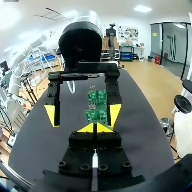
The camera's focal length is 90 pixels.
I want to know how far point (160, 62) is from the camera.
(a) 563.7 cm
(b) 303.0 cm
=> (b) 303.0 cm
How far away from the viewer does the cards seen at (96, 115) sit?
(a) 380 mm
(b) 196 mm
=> (b) 196 mm
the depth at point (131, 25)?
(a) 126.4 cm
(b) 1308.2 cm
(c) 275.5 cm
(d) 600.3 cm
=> (c) 275.5 cm
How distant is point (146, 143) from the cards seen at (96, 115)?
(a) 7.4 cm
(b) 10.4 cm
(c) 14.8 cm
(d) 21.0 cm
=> (d) 21.0 cm
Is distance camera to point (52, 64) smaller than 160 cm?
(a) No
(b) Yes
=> (a) No
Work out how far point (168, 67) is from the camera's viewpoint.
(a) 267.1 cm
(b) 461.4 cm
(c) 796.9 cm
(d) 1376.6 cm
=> (a) 267.1 cm
